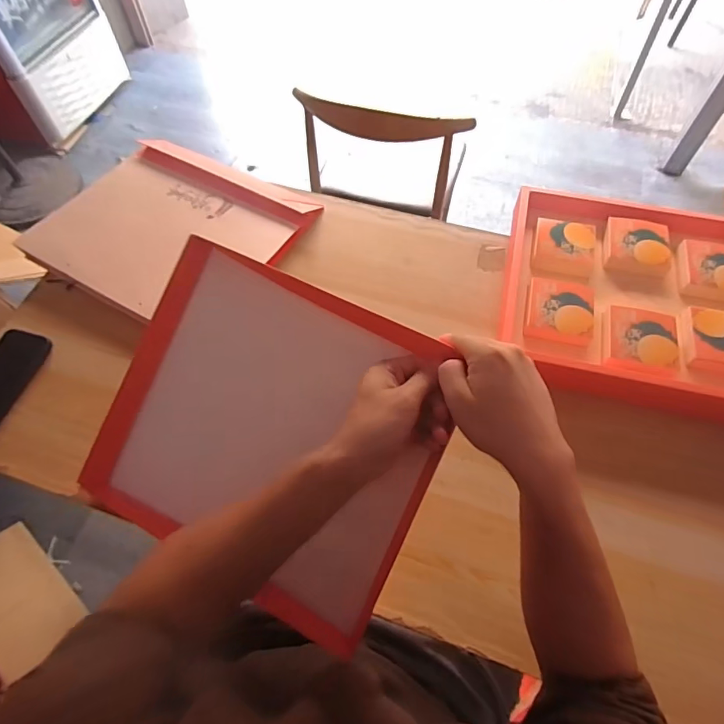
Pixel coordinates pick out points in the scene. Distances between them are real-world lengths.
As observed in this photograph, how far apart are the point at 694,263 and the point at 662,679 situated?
0.527 m

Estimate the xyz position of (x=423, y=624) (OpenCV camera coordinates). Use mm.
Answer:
(65, 279, 479)

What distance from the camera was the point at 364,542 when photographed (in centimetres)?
46.8

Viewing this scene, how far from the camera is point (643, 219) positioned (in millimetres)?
678

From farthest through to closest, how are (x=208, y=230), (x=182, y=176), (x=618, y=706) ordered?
(x=182, y=176) > (x=208, y=230) > (x=618, y=706)

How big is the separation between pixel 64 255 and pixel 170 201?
7.47 inches

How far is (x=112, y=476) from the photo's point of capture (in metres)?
0.535

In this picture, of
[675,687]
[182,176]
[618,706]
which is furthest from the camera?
[182,176]

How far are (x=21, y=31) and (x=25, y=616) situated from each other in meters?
2.192

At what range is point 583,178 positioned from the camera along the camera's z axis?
1987mm

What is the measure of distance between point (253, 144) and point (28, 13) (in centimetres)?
101.7

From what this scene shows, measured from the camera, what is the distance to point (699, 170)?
1937 mm

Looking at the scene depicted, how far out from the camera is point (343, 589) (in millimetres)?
469

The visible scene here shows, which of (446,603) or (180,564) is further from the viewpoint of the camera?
(446,603)

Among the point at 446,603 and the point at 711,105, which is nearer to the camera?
the point at 446,603

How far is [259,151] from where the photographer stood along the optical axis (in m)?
2.059

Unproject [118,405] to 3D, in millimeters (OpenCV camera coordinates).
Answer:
(-285, 51, 527)

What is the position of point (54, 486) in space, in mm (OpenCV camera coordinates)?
(-391, 158, 573)

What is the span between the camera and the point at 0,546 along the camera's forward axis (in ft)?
3.706

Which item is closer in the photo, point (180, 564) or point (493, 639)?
point (180, 564)

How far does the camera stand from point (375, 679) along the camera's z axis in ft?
1.516

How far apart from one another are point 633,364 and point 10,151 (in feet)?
9.142

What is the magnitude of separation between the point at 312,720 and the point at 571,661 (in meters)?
0.219
